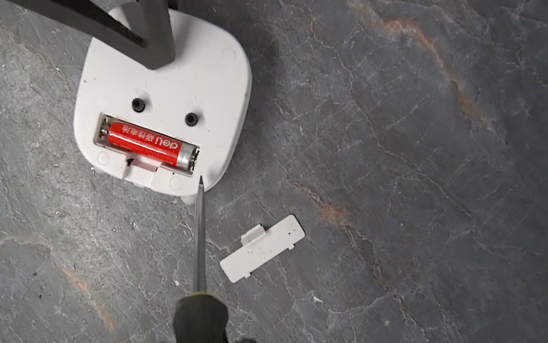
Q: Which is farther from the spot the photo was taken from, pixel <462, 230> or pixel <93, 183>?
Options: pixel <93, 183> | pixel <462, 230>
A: pixel <462, 230>
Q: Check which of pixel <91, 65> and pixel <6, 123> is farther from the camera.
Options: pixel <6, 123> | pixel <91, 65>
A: pixel <6, 123>
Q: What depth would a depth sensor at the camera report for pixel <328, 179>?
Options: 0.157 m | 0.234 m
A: 0.234 m
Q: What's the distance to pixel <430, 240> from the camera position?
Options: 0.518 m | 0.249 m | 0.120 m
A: 0.249 m
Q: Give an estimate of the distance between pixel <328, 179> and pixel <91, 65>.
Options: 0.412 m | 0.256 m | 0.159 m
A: 0.159 m
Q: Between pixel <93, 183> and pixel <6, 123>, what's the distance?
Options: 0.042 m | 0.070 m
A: 0.070 m
